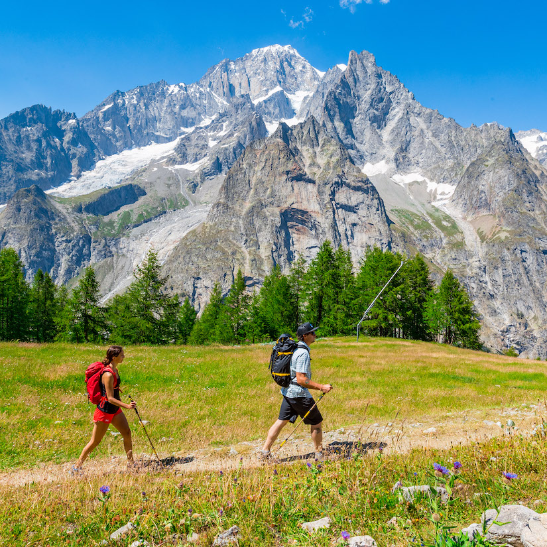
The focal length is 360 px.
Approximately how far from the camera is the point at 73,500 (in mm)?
5351

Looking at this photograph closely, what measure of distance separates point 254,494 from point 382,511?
1.80 metres

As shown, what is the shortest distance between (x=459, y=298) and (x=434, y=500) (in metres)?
57.8

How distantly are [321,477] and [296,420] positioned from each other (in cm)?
217

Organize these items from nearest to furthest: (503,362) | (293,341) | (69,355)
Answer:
(293,341), (69,355), (503,362)

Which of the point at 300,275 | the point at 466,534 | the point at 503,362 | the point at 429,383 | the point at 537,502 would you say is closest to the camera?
the point at 466,534

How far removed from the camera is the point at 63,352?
24.2 metres

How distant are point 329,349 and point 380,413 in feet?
60.2

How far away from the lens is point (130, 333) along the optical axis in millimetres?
47584

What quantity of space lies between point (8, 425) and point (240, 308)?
49021mm

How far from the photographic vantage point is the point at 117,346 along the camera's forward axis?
875 centimetres

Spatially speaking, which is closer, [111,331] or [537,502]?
[537,502]

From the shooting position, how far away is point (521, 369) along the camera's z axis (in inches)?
946

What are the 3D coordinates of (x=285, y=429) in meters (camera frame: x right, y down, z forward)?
(0.38, 5.20, 11.81)

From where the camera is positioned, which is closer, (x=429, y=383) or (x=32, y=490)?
(x=32, y=490)

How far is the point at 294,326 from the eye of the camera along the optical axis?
54099 mm

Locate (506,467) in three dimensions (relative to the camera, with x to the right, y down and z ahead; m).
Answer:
(3.61, 3.02, 5.65)

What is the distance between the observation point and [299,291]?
5668 centimetres

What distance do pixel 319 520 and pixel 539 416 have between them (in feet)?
30.3

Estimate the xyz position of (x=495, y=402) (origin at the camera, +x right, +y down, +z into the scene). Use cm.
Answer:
(893, 525, 1469)

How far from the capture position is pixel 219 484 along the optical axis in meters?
5.64

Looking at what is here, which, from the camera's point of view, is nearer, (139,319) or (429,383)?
(429,383)

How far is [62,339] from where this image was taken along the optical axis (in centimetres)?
4931
